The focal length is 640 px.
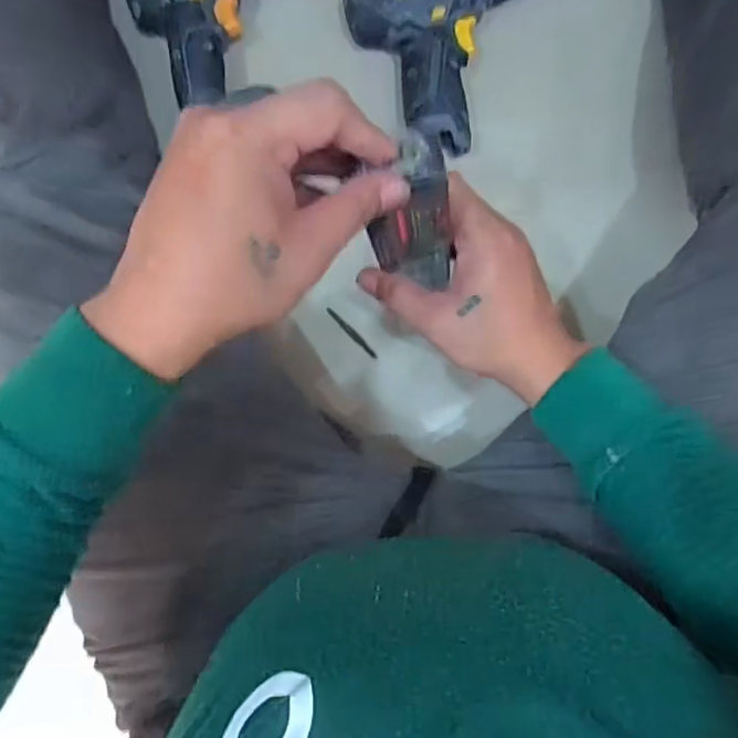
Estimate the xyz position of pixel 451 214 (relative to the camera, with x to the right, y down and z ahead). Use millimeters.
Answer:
(49, -92, 379)

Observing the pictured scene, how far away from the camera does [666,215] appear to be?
22.04 inches

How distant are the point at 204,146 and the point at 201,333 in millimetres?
72

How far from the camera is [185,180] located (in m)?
0.246

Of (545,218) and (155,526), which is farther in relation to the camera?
(545,218)

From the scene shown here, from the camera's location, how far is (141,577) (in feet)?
1.243

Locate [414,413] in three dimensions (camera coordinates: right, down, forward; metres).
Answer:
(0.041, 0.040, 0.572)

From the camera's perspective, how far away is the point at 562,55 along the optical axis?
0.575 m

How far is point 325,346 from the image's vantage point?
1.884 ft

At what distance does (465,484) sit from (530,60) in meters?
0.392

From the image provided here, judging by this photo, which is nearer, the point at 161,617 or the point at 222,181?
the point at 222,181

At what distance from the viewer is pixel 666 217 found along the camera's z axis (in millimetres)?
560

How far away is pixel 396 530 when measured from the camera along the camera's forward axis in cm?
41.1

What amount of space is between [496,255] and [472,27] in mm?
290

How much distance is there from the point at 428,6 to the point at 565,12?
129 mm

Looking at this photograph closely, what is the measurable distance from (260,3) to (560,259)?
1.177 feet

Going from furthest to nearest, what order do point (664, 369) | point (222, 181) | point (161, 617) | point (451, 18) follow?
point (451, 18), point (664, 369), point (161, 617), point (222, 181)

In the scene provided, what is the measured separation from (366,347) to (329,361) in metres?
0.036

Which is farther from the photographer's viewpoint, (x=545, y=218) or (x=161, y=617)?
(x=545, y=218)

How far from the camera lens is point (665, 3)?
56.2 cm

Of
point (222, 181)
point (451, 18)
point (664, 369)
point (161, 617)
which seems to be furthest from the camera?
point (451, 18)

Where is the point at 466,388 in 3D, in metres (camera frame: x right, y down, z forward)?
(0.087, 0.017, 0.568)

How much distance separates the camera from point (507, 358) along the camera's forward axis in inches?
14.65
